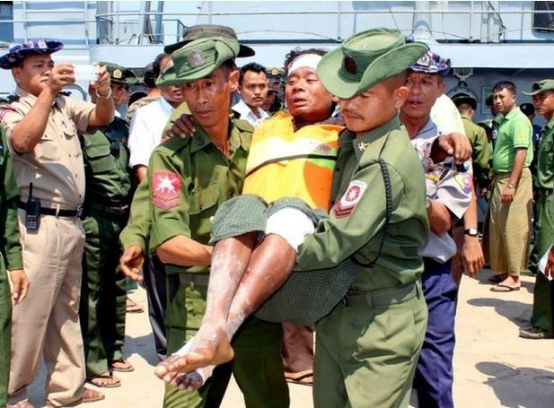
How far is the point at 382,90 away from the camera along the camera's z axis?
8.75 ft

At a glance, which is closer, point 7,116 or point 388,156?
point 388,156

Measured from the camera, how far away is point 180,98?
516 cm

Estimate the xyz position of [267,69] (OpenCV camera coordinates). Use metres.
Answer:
(-0.12, -1.66, 9.76)

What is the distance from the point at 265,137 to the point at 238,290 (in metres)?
0.86

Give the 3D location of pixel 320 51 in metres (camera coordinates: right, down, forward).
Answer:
(0.18, -0.64, 3.31)

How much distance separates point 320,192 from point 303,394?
242 centimetres

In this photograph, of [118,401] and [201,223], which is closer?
[201,223]

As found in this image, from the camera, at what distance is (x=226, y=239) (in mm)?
2516

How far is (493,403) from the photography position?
191 inches

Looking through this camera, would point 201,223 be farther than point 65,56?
No

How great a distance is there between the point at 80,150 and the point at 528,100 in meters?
9.21

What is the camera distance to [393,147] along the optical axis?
2631mm

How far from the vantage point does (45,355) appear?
4855 mm

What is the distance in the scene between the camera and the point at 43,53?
14.7 feet

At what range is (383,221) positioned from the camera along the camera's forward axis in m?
2.56

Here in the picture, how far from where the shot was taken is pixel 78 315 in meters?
5.05

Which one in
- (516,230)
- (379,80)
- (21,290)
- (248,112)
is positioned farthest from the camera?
(516,230)

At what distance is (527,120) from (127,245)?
605 cm

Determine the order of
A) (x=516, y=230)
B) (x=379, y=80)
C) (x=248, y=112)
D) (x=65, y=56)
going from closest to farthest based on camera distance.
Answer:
(x=379, y=80) → (x=248, y=112) → (x=516, y=230) → (x=65, y=56)

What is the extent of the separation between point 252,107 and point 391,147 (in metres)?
4.67

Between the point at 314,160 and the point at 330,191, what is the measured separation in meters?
0.13

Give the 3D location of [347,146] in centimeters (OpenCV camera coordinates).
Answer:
(26, -21, 287)
